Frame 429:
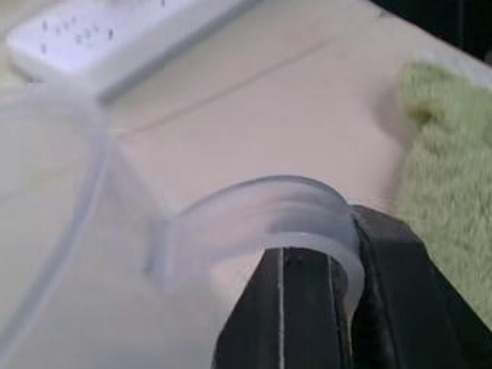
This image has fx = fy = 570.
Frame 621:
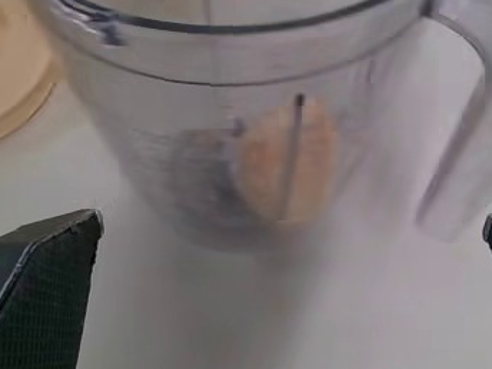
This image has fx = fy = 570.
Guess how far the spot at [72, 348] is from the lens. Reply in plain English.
Measured from the camera, the spot at [72, 348] is 84mm away.
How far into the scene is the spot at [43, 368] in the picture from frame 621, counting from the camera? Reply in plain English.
The photo places the spot at [43, 368] in the picture from frame 621 at a depth of 73mm.
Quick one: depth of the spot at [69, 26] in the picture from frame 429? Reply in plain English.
From where the picture was taken, the spot at [69, 26] in the picture from frame 429 is about 347mm away.
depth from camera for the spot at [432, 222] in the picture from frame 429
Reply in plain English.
Measured from the camera, the spot at [432, 222] in the picture from frame 429 is 181mm away.
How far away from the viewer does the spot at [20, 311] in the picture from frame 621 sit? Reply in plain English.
From where the picture was taken, the spot at [20, 311] in the picture from frame 621 is about 67mm away.
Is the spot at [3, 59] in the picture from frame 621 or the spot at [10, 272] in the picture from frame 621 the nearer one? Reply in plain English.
Weighing the spot at [3, 59] in the picture from frame 621 against the spot at [10, 272] in the picture from frame 621 for camera distance, the nearer is the spot at [10, 272] in the picture from frame 621.
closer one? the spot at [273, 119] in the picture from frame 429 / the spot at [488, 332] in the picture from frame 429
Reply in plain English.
Between the spot at [273, 119] in the picture from frame 429 and the spot at [488, 332] in the picture from frame 429, the lens is nearest to the spot at [488, 332] in the picture from frame 429.
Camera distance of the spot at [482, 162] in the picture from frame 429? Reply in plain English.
From where the picture was taken, the spot at [482, 162] in the picture from frame 429 is about 188mm away.
